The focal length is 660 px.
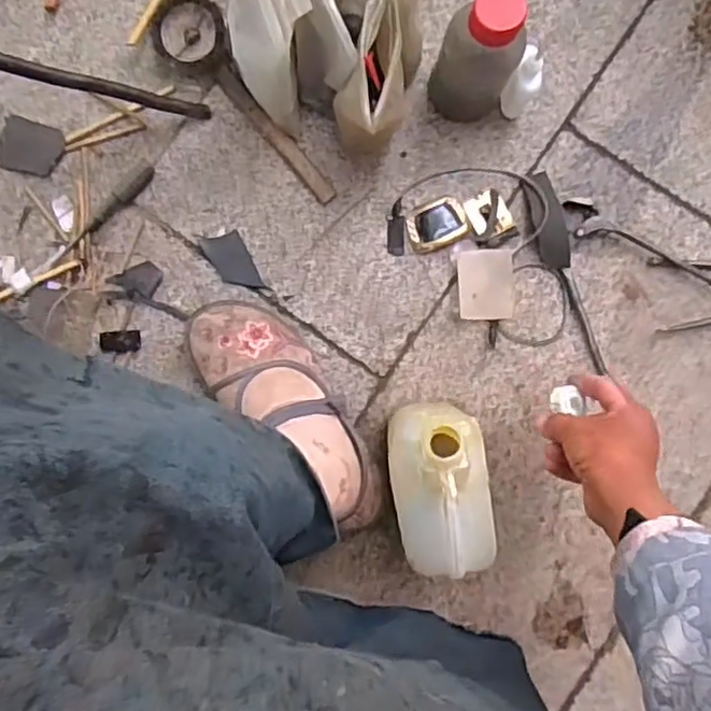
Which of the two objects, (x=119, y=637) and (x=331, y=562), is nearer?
(x=119, y=637)

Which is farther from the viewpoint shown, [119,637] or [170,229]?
[170,229]

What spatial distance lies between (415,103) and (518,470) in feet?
1.192

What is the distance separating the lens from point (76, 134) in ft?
2.044

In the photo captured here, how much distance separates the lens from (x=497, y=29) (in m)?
0.481

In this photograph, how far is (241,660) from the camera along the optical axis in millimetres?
247

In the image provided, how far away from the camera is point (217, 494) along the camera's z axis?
32.8 centimetres

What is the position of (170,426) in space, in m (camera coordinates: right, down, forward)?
(-0.097, 0.037, 0.346)

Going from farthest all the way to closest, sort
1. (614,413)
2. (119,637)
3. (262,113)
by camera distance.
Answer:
1. (262,113)
2. (614,413)
3. (119,637)

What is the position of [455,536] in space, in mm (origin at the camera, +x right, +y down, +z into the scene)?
(66, 119, 453)

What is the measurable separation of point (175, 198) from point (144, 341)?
14.2cm

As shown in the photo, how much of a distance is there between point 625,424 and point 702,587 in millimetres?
161

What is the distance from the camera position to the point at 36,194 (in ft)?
2.034

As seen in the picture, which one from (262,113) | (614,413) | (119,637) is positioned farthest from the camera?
(262,113)

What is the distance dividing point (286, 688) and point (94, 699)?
69 millimetres

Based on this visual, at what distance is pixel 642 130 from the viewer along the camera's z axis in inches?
24.74

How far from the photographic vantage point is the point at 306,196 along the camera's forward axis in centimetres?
62.7

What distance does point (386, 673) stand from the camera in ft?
1.007

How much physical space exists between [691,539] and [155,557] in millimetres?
282

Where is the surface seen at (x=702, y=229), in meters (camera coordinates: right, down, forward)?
(0.327, -0.120, 0.631)

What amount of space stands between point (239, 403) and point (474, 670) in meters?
0.272

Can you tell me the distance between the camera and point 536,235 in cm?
61.1
